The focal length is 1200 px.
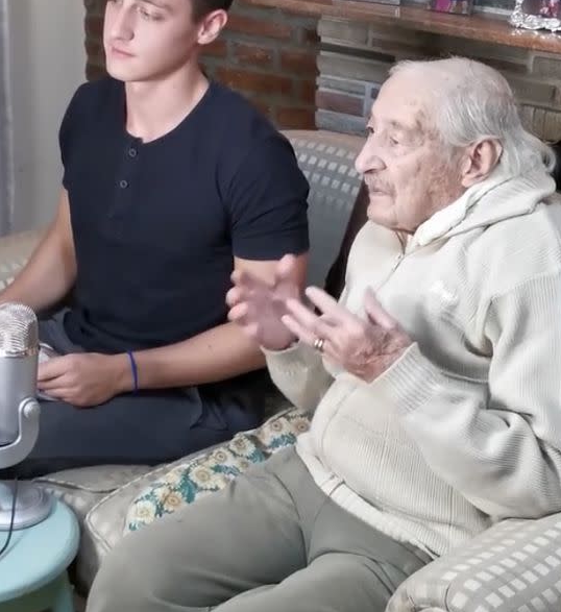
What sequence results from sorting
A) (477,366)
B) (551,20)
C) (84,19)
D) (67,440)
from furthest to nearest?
(84,19) → (551,20) → (67,440) → (477,366)

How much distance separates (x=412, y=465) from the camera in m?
1.48

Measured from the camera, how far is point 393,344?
135 cm

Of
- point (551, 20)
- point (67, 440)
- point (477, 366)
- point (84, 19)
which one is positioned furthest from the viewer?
point (84, 19)

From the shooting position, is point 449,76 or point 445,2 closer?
point 449,76

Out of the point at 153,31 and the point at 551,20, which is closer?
the point at 153,31

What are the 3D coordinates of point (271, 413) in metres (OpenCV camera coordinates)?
(-0.01, 0.18, 2.02)

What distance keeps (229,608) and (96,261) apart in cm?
73

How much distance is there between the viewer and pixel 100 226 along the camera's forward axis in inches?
75.1

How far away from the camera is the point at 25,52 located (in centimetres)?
346

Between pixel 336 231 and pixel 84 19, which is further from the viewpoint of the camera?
pixel 84 19

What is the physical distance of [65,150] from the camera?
2.06 metres

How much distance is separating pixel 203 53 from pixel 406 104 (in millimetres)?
2119

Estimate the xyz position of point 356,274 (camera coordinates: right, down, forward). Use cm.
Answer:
(11, -4, 168)

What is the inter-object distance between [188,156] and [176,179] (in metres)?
0.04

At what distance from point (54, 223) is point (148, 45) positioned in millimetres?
417

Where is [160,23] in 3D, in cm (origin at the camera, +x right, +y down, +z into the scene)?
(-18, -42, 180)

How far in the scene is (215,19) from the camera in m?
1.85

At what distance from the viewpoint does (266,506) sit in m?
1.59

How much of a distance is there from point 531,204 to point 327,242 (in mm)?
631

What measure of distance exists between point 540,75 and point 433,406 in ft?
4.86

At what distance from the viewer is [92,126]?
6.50ft

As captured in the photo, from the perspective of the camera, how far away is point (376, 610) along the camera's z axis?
142 centimetres
